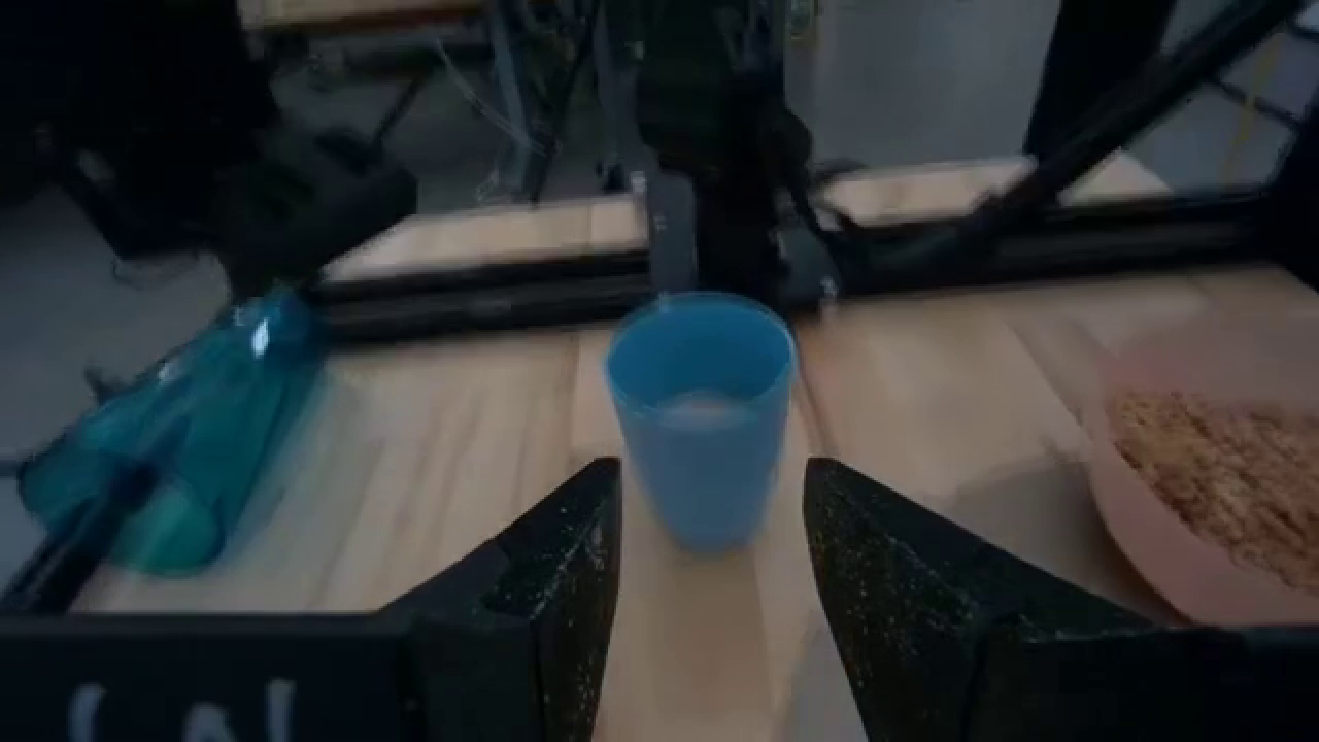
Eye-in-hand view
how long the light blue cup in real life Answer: 10.3cm
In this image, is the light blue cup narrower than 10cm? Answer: yes
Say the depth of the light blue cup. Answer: 29.2cm
